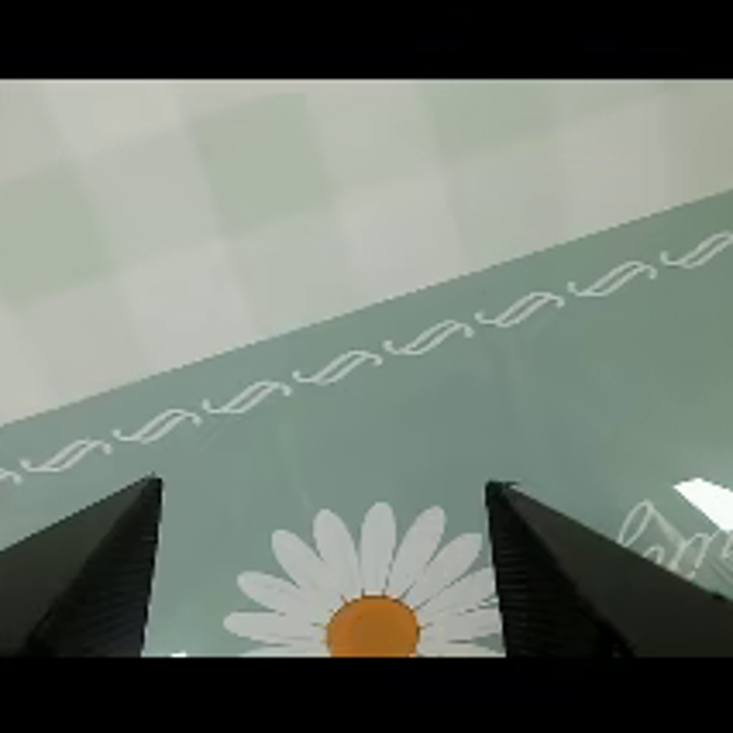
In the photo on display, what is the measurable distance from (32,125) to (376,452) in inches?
6.48

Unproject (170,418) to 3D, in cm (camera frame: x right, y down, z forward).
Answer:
(-7.2, 1.9, 29.9)

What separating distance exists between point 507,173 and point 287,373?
0.344 feet

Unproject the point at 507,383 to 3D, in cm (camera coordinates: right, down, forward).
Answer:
(5.3, 0.6, 31.2)

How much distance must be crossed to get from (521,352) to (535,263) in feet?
0.109

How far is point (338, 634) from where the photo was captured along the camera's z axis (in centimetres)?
33.3

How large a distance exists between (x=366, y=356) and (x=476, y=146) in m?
0.083

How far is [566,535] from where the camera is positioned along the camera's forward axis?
9.8cm

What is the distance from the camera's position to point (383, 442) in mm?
312

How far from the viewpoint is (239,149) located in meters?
0.276

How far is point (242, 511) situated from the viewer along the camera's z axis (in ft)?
1.026

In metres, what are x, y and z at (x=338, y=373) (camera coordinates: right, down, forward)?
(-0.010, 0.003, 0.303)

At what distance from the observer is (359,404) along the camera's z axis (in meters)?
0.307

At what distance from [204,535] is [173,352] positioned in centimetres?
7.3

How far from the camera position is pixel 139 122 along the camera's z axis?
27.0 centimetres

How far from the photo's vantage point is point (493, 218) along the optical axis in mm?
295

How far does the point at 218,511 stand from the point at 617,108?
0.204 metres

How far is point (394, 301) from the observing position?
0.978ft
